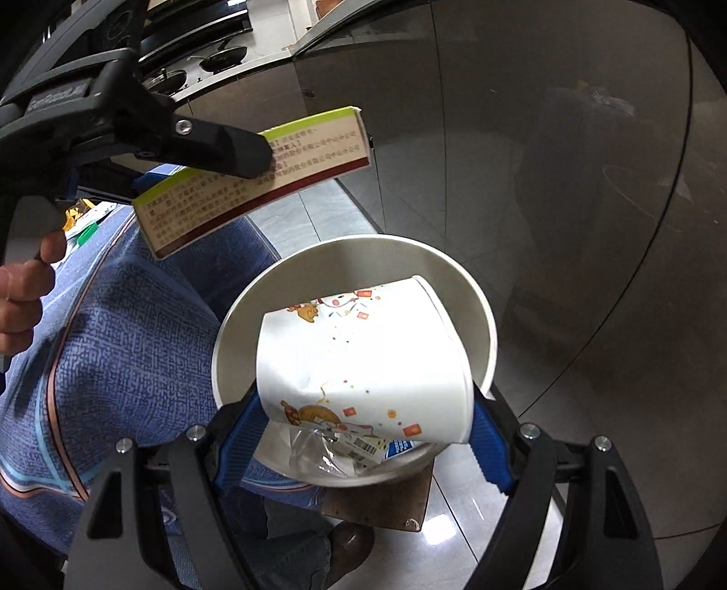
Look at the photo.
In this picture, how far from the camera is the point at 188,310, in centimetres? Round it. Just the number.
17
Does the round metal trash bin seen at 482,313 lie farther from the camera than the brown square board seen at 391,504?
Nope
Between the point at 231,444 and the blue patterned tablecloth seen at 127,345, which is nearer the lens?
point at 231,444
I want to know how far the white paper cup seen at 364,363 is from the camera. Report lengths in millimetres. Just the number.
100
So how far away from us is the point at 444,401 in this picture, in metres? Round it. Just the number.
0.09
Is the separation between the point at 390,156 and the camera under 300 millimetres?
Nope
